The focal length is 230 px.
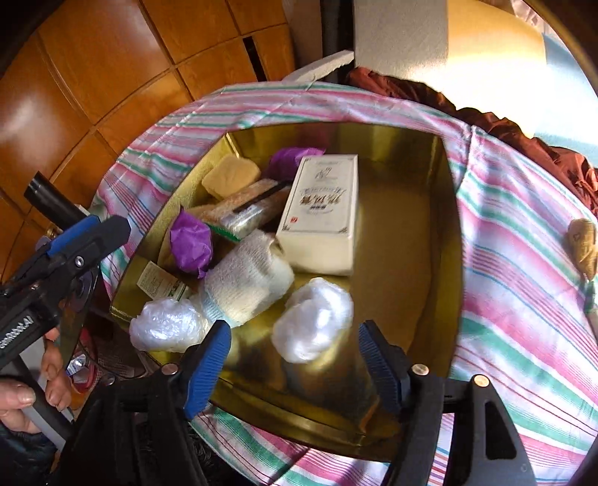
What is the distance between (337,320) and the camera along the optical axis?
0.132m

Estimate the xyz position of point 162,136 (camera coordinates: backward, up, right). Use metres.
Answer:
(-0.494, 0.347, -0.369)

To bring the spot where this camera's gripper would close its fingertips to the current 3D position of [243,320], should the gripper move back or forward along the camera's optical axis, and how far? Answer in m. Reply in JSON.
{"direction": "forward", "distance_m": 0.026}

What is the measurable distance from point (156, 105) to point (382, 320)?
972mm

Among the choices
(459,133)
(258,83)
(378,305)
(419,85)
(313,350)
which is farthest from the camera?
(258,83)

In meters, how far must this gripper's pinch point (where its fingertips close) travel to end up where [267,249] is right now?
0.057

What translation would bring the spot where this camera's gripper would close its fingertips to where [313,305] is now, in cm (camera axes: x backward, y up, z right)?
(-0.3, 1.0, 1.0)

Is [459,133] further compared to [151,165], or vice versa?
[151,165]

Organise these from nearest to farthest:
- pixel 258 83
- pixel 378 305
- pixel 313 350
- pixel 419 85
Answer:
pixel 313 350, pixel 378 305, pixel 419 85, pixel 258 83

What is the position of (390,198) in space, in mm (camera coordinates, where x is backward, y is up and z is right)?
(-213, 64, 98)

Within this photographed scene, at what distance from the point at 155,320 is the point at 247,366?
0.081 m

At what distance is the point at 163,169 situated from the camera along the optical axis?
377mm

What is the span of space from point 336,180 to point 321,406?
17.2 cm

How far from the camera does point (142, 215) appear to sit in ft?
1.033

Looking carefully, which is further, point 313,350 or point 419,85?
point 419,85

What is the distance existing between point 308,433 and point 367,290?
117 millimetres

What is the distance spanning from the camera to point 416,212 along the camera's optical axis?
19.8 cm

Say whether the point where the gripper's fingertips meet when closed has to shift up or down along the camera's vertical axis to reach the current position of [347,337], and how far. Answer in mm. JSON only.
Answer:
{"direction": "down", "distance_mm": 21}

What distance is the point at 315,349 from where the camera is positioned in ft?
0.412

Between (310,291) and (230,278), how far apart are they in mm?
56

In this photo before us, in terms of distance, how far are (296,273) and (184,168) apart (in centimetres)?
30.1

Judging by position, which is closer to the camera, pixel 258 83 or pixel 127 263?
pixel 127 263

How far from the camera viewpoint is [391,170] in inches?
9.07

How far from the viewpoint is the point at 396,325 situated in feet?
0.520

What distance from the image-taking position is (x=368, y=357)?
9.4cm

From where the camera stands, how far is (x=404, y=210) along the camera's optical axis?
0.203m

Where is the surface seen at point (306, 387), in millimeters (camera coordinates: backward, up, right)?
(-153, -94, 9)
